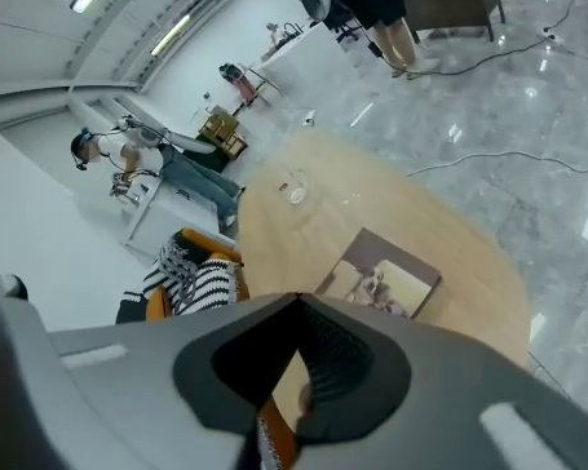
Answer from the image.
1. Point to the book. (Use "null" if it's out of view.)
(x=381, y=282)
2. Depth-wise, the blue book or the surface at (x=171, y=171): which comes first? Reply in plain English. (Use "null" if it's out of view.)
null
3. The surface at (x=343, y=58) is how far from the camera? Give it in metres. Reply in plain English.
That's 1.88 m.
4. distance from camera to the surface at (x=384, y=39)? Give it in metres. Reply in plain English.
The camera is 0.86 m from the surface at (x=384, y=39).
